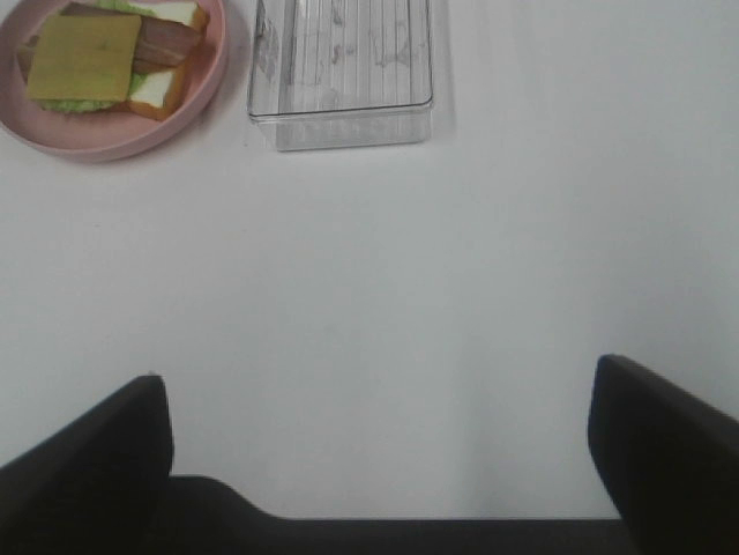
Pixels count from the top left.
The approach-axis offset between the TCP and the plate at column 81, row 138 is 14.3 inches.
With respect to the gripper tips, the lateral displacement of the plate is 8.6 inches left.
